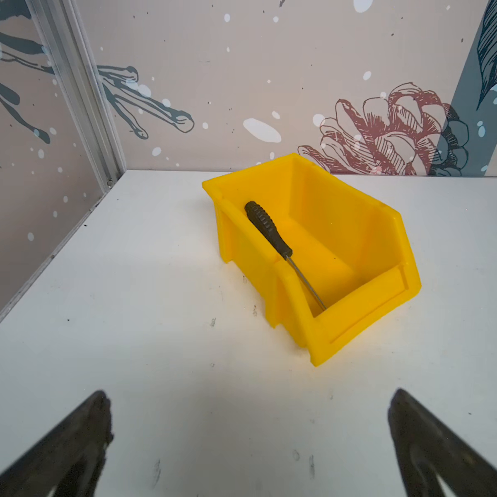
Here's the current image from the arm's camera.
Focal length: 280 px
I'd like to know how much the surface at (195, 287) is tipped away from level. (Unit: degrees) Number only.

0

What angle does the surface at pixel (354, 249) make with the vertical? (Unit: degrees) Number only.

2

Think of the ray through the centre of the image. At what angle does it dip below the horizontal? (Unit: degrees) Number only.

42

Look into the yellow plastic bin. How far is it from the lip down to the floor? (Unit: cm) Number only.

8

